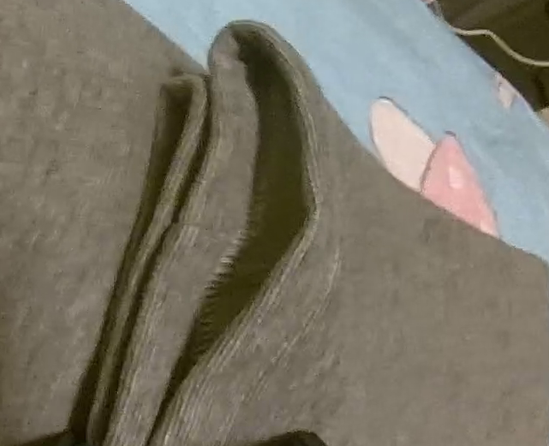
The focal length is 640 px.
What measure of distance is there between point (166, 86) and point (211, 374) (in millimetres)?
78

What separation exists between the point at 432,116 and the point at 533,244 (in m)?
0.16

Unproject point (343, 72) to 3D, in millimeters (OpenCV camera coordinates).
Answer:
(36, -76, 319)

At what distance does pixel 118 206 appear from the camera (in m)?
0.14

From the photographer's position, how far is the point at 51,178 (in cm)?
13.3

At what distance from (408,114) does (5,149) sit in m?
0.28

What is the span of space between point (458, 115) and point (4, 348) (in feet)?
1.29

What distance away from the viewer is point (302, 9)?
309 millimetres

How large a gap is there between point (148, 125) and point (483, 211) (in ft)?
0.99

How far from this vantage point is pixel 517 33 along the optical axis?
52.23 inches

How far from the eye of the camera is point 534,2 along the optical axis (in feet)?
4.30

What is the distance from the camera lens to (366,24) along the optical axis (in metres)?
0.37

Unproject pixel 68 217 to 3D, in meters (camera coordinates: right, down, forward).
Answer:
(-0.044, -0.002, 0.133)

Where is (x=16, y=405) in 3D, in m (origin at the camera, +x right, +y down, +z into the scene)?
(-0.049, 0.035, 0.113)

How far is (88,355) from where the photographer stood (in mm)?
128

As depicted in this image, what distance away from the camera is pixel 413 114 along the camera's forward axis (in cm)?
37.3

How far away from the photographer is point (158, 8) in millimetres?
220
